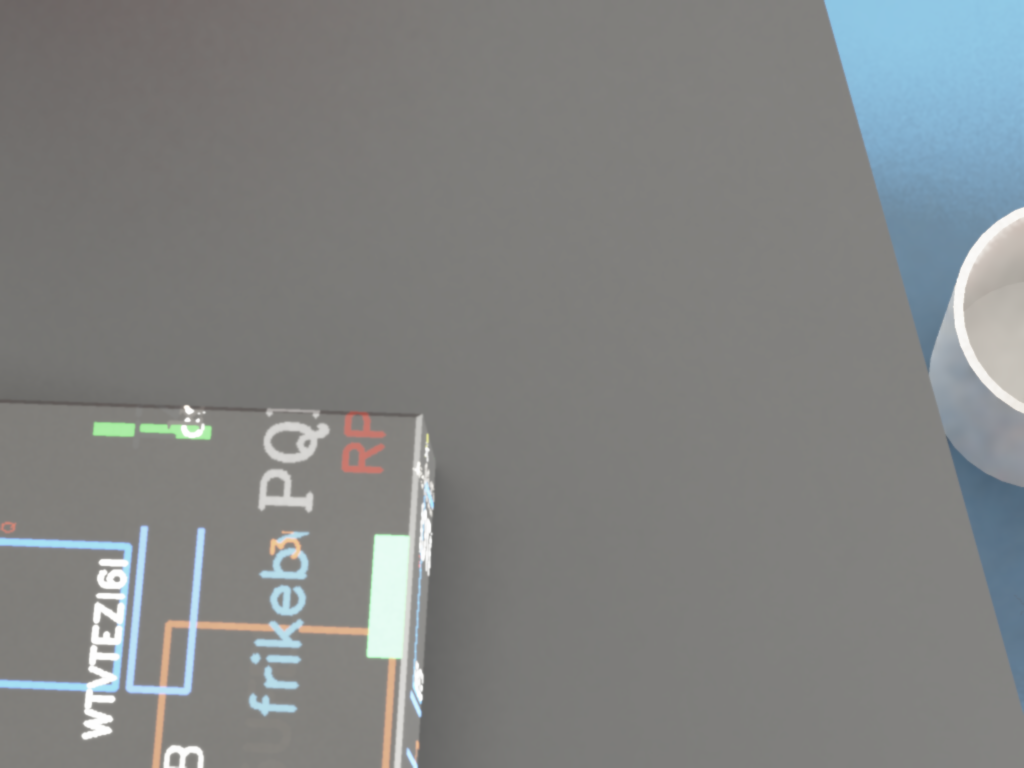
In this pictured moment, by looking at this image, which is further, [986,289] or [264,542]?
[986,289]

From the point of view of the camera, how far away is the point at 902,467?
41.5 centimetres

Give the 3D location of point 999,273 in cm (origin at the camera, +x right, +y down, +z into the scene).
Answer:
(17.1, -3.9, 92.0)

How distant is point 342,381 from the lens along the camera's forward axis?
1.390 feet

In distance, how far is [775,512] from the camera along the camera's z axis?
414mm

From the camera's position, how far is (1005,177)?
3.132 ft

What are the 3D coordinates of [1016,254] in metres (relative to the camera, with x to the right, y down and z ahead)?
(0.175, -0.045, 0.906)

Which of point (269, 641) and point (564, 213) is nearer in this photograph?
point (269, 641)

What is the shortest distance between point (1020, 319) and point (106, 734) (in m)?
0.609

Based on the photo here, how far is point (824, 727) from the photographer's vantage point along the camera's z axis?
40.3 cm

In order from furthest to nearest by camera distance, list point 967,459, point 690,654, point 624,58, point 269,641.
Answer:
point 967,459 → point 624,58 → point 690,654 → point 269,641

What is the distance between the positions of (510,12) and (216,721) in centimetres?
13.5

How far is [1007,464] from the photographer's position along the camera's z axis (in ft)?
2.959

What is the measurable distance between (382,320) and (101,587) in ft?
0.228

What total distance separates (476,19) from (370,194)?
0.036 m

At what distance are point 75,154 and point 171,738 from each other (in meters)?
0.110

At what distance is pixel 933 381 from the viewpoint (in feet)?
3.020

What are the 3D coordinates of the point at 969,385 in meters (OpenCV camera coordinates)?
(0.152, 0.001, 0.867)

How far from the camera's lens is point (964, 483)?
921 mm

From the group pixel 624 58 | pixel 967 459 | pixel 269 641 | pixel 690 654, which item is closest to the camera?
pixel 269 641

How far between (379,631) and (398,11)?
116 mm

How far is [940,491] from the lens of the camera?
1.357 feet

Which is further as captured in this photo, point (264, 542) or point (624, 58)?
point (624, 58)
